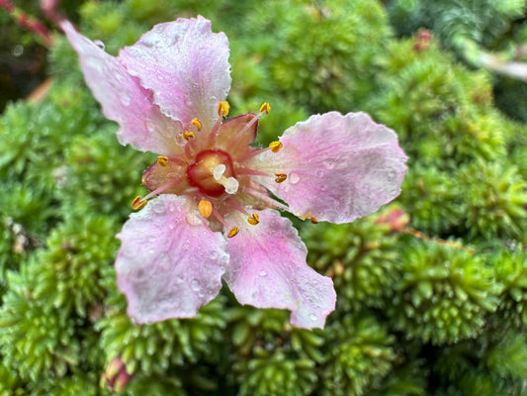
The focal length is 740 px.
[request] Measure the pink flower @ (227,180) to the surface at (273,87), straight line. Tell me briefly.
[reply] A string stretched from the pink flower @ (227,180) to the surface at (273,87) would measure 0.8 in.
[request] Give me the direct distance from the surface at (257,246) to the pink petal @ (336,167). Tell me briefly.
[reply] The Euclidean distance from the surface at (257,246) to the pink petal @ (336,167) measures 0.2 in.
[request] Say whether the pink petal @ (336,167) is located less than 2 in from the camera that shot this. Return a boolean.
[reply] true
